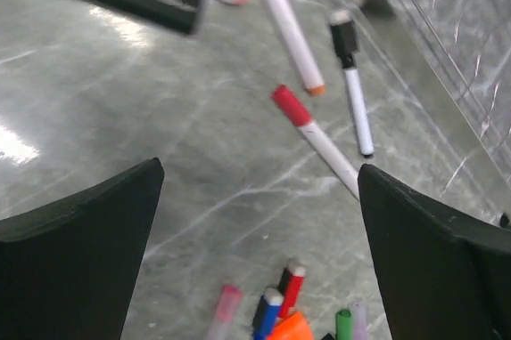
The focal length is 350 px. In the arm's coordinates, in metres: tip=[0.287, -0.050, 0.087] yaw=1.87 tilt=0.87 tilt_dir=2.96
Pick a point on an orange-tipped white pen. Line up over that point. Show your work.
Orange-tipped white pen: pixel (315, 81)
Spot straight below the gripper: (206, 141)
Gap right in the picture ≈ 0.072 m
Gap up in the picture ≈ 0.036 m
Picture right, in the arm's axes = (cos(yaw), sin(yaw)) = (cos(1.87), sin(1.87)) = (-0.295, 0.956)
Picture up, in the arm's axes = (-sin(yaw), cos(yaw)) = (-0.956, -0.295)
Move = gap right × picture right + gap up × picture up = 0.072 × (-0.295, 0.956) + 0.036 × (-0.956, -0.295) = (-0.056, 0.058) m
New position = tip + move = (0.287, -0.050) + (-0.056, 0.058) = (0.231, 0.008) m
Length of the move = √((-0.056)² + 0.058²) = 0.081 m
Lined up already (within 0.02 m)? 0.081 ≥ 0.02, so no
